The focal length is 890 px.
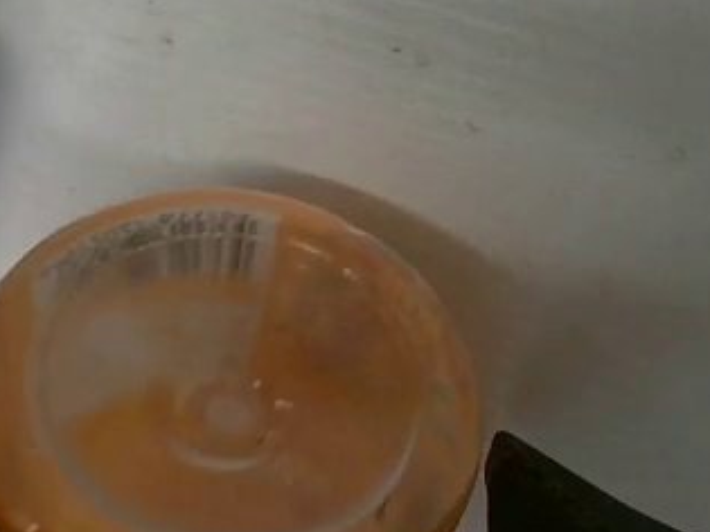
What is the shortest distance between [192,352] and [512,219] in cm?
5.1

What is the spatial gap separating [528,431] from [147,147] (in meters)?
0.08

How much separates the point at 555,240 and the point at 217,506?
64 millimetres

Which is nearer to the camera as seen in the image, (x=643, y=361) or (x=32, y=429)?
(x=32, y=429)

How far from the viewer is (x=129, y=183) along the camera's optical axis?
156 millimetres

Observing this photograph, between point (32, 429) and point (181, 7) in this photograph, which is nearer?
point (32, 429)

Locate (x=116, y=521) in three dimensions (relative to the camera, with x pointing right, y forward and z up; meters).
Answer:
(-0.029, 0.101, -0.031)

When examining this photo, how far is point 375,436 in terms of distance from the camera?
0.380 ft

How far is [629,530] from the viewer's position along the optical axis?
9.9 cm

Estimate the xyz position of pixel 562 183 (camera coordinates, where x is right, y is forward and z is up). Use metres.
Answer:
(0.029, 0.130, 0.011)

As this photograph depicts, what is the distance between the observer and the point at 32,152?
6.31 inches

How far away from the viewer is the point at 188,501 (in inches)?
4.17

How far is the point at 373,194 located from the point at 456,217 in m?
0.01

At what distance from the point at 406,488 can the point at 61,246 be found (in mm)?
57

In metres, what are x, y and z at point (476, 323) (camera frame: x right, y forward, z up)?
(0.020, 0.146, -0.010)

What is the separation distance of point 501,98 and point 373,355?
0.04 meters

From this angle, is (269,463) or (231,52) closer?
(269,463)

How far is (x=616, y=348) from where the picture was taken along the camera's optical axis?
0.14m

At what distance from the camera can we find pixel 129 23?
0.14 metres

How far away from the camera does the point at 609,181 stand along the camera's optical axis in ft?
0.42

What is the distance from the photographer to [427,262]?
0.14 m
